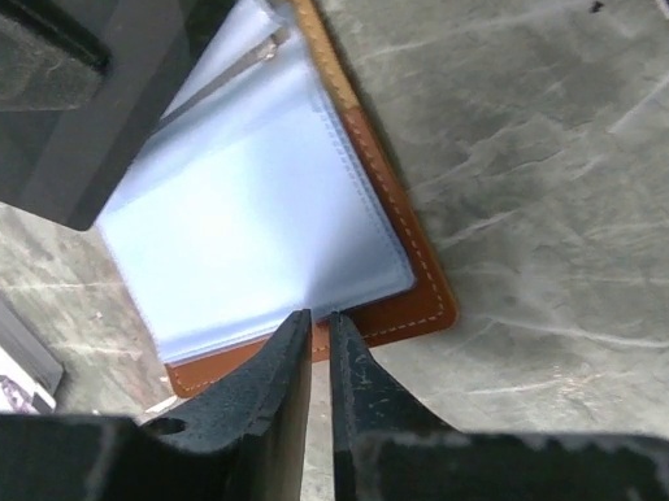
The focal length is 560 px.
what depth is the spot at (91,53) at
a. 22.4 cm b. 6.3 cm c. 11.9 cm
c
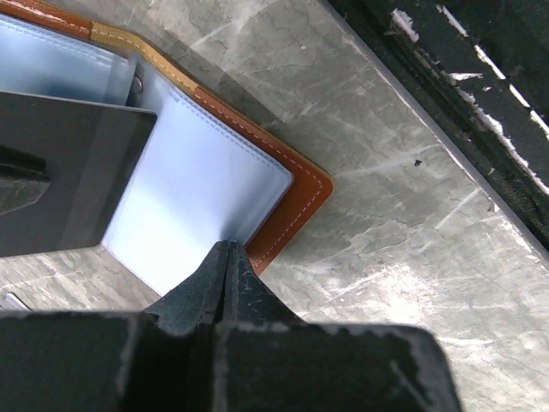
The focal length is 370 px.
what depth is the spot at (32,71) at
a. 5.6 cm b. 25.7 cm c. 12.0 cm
c
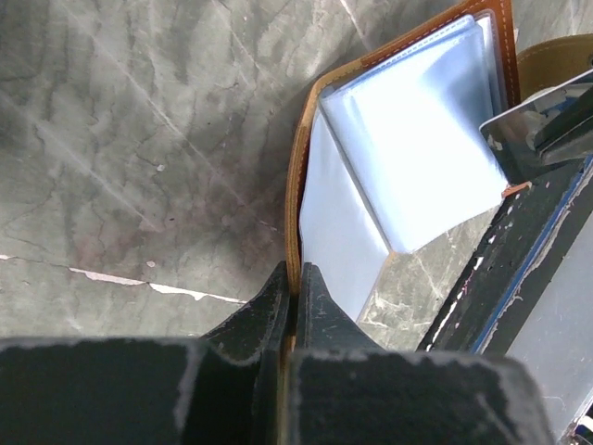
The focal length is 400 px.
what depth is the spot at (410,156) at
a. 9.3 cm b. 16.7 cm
b
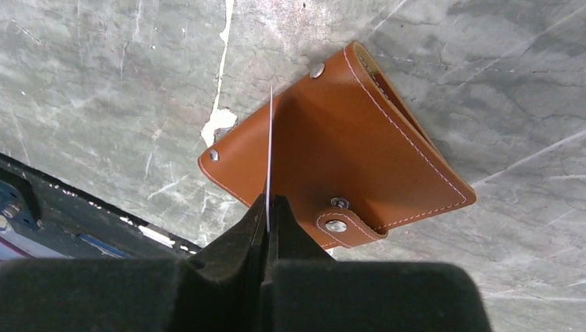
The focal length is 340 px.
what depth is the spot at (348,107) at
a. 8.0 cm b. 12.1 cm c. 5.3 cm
b
